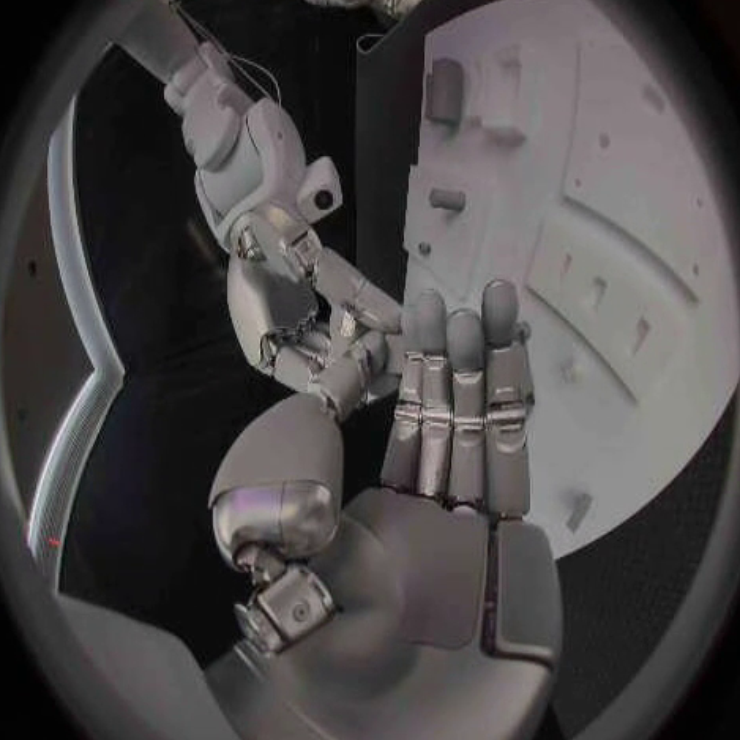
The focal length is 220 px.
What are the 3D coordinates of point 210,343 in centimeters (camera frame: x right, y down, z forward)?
(-112.5, -15.0, 126.5)

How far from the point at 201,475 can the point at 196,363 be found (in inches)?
29.42

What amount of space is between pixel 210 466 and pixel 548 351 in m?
1.049

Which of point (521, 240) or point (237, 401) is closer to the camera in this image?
point (521, 240)

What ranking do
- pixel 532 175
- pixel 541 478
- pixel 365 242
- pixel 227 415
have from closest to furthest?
pixel 532 175, pixel 541 478, pixel 365 242, pixel 227 415

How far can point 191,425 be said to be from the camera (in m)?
0.840

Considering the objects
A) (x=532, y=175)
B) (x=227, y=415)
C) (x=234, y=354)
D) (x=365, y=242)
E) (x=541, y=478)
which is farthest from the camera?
(x=234, y=354)

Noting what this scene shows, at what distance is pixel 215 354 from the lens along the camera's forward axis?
3.927 feet

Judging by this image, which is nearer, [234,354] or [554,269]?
[554,269]

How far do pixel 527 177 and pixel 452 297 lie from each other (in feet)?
0.478

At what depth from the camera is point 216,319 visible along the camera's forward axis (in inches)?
48.14

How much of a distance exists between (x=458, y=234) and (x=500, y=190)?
6.1 centimetres

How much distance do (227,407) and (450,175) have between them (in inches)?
44.11

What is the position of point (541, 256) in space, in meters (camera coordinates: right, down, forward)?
(0.131, -0.070, 0.123)

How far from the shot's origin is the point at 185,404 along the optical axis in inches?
36.34

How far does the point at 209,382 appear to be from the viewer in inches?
40.60

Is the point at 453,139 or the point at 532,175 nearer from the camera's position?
the point at 532,175

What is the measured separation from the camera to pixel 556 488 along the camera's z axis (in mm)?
140

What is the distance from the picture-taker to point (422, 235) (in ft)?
0.861

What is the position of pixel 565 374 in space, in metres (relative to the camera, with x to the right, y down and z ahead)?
(0.152, 0.003, 0.125)

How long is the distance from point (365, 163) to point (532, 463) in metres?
0.565

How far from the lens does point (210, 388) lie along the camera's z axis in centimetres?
99.8

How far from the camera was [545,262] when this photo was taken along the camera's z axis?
0.121m
